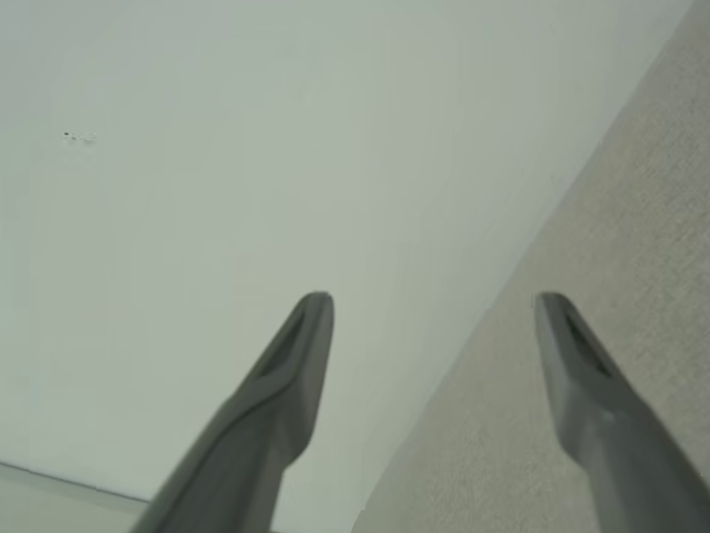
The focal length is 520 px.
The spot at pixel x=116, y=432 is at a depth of 104 cm.
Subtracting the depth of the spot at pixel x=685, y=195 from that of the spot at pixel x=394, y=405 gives 64 cm.
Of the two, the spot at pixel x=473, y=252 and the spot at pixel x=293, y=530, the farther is the spot at pixel x=293, y=530.
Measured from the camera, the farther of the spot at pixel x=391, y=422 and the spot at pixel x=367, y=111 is the spot at pixel x=391, y=422.
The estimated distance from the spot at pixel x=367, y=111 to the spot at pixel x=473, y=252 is 23 cm.
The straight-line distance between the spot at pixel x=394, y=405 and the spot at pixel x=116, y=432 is 55 cm.
